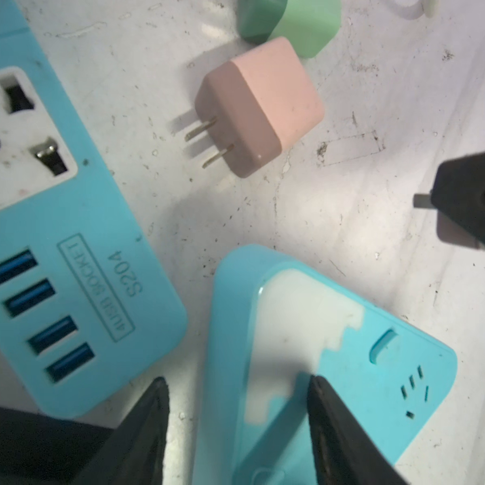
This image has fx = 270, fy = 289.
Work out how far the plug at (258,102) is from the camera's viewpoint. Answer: Approximately 11.2 centimetres.
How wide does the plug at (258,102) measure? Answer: Approximately 5.0 centimetres.
